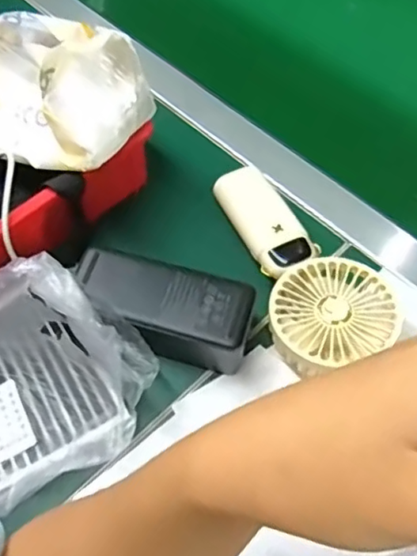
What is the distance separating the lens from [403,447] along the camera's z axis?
0.537ft

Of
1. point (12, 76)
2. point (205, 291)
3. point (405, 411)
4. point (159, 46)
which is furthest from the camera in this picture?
point (159, 46)

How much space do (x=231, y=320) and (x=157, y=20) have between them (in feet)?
4.814

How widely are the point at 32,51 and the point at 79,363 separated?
21.5 centimetres

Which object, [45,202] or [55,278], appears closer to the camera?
[55,278]

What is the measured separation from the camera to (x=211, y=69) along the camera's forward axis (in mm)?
1821

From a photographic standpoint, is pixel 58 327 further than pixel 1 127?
No

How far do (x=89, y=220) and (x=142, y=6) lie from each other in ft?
4.345

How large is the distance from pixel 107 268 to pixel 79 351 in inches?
2.49

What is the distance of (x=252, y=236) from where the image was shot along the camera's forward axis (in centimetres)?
46.4

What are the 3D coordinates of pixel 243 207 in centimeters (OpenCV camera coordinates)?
(2.7, -5.7, 47.9)

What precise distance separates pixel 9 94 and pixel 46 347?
0.208 meters

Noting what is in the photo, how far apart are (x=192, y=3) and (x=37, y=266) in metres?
1.465

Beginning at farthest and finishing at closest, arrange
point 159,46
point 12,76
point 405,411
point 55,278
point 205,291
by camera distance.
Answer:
1. point 159,46
2. point 12,76
3. point 205,291
4. point 55,278
5. point 405,411

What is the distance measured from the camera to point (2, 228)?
40.8cm

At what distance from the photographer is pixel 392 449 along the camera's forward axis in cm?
16.4

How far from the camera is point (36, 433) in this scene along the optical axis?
0.397m

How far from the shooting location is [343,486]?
0.550 ft

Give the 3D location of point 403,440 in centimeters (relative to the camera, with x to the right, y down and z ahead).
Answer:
(5.1, 4.3, 16.4)

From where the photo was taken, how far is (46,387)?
40.7 centimetres

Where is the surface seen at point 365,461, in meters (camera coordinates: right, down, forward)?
(0.042, 0.049, 0.166)

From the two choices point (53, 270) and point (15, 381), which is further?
point (15, 381)

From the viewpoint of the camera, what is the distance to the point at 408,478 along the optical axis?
6.38 inches
